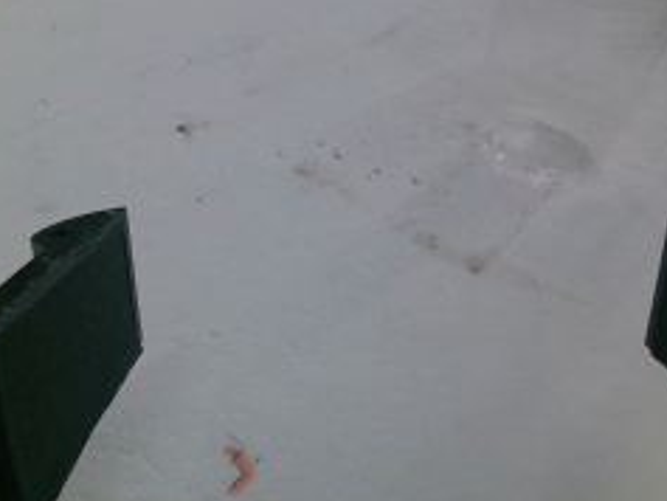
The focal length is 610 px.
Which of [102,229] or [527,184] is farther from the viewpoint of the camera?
[527,184]

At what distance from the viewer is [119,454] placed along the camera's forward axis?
5.28 inches

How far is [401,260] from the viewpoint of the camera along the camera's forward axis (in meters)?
0.188

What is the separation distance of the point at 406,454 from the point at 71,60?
0.223 meters

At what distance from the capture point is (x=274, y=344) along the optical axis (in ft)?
0.525

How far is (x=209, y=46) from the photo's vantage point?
0.939 ft

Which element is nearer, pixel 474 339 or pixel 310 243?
pixel 474 339

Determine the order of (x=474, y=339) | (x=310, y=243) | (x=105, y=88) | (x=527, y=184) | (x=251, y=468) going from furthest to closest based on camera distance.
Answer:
(x=105, y=88)
(x=527, y=184)
(x=310, y=243)
(x=474, y=339)
(x=251, y=468)

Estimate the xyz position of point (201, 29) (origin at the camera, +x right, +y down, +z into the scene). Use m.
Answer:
(-0.065, -0.109, 0.300)

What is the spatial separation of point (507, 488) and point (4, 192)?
0.563 ft

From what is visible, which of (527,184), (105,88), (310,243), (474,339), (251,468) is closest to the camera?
(251,468)

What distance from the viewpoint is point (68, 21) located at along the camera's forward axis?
0.294m

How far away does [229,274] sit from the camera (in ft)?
0.582

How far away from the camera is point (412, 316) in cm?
17.1

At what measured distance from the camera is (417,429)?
0.145 m

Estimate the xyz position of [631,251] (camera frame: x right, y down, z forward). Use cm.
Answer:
(9.8, 0.0, 20.0)

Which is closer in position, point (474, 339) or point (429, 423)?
point (429, 423)

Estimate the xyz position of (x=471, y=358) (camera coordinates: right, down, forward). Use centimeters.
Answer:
(3.6, 2.9, 16.2)

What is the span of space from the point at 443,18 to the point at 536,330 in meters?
0.227

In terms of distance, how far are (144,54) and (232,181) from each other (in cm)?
10.4

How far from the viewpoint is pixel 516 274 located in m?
0.188

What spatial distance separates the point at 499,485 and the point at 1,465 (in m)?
0.106

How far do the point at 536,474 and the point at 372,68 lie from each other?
19.9cm
